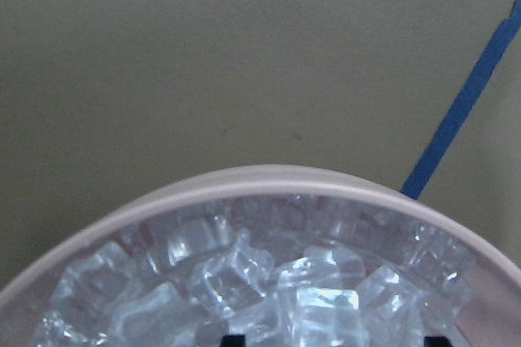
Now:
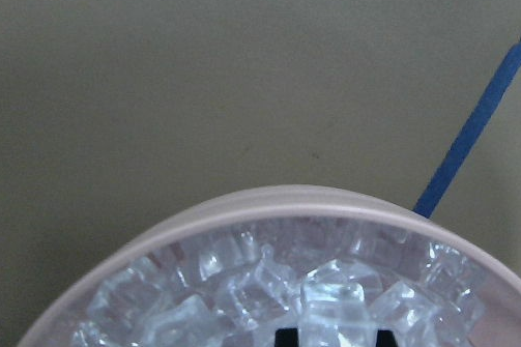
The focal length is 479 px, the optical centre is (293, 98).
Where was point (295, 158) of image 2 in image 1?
[277, 140]
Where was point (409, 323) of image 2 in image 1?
[393, 309]
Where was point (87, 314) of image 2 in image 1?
[50, 304]
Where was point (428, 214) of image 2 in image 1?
[415, 196]
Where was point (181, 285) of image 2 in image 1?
[152, 272]
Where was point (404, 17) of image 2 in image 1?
out of view
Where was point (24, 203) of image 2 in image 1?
out of view
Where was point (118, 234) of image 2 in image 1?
[92, 220]
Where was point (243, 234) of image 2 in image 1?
[217, 217]
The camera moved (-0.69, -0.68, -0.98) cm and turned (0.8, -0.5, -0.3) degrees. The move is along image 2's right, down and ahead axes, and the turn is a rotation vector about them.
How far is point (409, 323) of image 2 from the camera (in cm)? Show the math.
Same point in image 1: (393, 309)
Lens distortion: small
Corrected for the turn = (393, 309) rotated by (-0.8, 0.5, 0.3) degrees = (397, 318)
Disparity in x = 397 − 409 = -12 px
Pixels from centre = 397 − 293 = 104 px
Depth = (focal length × move right − pixels from centre × move ahead) ÷ disparity = (479 × (-0.69) − 104 × (-0.98)) ÷ (-12) = (-330.51 − (-101.92)) ÷ (-12) = -228.59 ÷ (-12) = 19.0 cm
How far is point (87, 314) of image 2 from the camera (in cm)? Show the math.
Same point in image 1: (50, 304)
Lens distortion: small
Corrected for the turn = (50, 304) rotated by (-0.8, 0.5, 0.3) degrees = (53, 310)
Disparity in x = 53 − 87 = -34 px
Pixels from centre = 53 − 293 = -240 px
Depth = (focal length × move right − pixels from centre × move ahead) ÷ disparity = (479 × (-0.69) − (-240) × (-0.98)) ÷ (-34) = (-330.51 − 235.2) ÷ (-34) = -565.71 ÷ (-34) = 16.6 cm
